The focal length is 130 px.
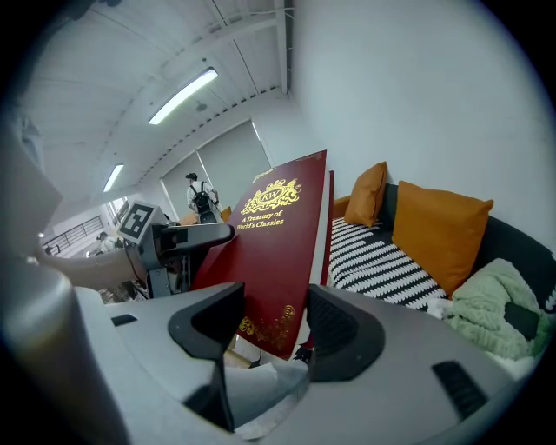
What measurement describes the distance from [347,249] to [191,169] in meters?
4.174

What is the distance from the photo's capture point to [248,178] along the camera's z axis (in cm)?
322.3

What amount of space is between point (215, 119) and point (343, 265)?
383.2 centimetres

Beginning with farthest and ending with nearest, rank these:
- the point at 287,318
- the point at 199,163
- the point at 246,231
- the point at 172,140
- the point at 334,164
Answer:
the point at 199,163 > the point at 172,140 > the point at 334,164 > the point at 246,231 > the point at 287,318

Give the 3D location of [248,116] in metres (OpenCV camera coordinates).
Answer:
(-0.691, -2.421, 2.548)

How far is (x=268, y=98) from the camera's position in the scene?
7.691 ft

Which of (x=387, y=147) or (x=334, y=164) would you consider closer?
(x=387, y=147)

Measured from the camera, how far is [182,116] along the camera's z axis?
188.1cm

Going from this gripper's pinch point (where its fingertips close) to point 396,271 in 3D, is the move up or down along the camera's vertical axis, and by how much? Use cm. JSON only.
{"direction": "down", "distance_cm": 19.7}

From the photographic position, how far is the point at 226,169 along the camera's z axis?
3.188 meters

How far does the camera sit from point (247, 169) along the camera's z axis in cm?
313.7

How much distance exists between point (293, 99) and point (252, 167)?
73.09 inches

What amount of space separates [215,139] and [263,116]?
139.5cm

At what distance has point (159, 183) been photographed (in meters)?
3.302

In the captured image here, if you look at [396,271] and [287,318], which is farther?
[396,271]

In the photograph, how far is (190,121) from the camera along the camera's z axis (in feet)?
7.092

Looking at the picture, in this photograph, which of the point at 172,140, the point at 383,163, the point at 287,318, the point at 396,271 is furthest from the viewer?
the point at 172,140

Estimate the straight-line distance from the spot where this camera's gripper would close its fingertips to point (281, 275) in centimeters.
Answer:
1.3

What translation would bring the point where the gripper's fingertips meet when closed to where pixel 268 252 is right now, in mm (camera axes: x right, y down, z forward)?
(-3, -23, 20)

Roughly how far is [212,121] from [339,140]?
3.034 meters

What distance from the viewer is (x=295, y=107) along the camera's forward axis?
93.11 inches

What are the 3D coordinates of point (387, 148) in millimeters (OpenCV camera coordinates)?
(773, -525, 715)

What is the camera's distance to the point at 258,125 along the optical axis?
2612 millimetres

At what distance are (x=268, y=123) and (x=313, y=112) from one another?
1245 mm

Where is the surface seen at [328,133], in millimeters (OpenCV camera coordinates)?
(698, -1232, 1581)

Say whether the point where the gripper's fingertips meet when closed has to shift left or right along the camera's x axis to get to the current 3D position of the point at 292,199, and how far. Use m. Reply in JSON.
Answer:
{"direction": "right", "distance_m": 0.022}
